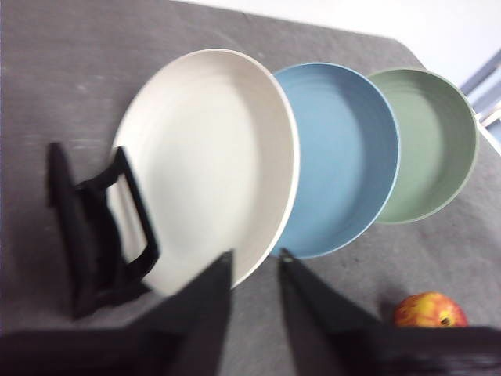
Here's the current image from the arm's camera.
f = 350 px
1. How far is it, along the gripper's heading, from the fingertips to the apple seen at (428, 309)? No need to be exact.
About 20 centimetres.
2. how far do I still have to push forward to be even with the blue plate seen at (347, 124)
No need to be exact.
About 25 centimetres.
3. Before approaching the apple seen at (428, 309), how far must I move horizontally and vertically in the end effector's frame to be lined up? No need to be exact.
18 centimetres to the right, 18 centimetres down.
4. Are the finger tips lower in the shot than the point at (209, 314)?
No.
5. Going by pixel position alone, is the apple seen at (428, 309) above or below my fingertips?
Below.
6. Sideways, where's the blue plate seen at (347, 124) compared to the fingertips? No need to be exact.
9 centimetres to the right.
